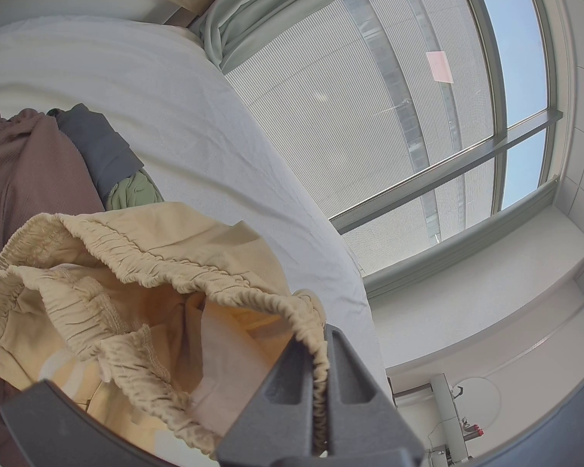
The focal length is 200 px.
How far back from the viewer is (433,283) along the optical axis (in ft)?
5.868

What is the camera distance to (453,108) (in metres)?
0.964

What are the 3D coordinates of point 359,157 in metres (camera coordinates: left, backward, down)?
(-0.463, -1.265, -0.523)

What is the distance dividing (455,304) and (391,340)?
75.9 centimetres

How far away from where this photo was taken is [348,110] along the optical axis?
104.8 cm

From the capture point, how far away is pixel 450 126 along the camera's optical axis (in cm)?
105.4

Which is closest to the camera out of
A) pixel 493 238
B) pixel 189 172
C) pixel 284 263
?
pixel 189 172

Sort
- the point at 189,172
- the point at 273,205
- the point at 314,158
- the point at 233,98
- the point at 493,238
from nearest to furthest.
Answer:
1. the point at 189,172
2. the point at 273,205
3. the point at 233,98
4. the point at 314,158
5. the point at 493,238

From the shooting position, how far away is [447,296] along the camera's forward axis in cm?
163.1

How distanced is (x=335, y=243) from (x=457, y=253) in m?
1.449

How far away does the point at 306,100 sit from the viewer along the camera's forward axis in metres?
1.013

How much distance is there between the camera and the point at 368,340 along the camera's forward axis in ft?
3.184

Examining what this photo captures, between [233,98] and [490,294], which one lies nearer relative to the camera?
[233,98]

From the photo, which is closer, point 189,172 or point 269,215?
point 189,172

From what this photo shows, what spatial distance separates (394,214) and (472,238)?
0.978 m

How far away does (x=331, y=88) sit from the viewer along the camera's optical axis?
37.92 inches

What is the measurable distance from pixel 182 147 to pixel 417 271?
83.65 inches

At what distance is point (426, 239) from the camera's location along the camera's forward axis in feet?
5.492

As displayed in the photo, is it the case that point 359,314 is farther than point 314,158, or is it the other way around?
point 314,158

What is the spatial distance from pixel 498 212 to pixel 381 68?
1816 mm

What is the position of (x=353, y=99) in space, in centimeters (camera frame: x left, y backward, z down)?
(-34.9, -100.1, -79.9)

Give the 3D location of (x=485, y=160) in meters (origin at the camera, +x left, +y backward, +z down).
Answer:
(-1.503, -1.058, -0.563)

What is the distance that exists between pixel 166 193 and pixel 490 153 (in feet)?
6.445
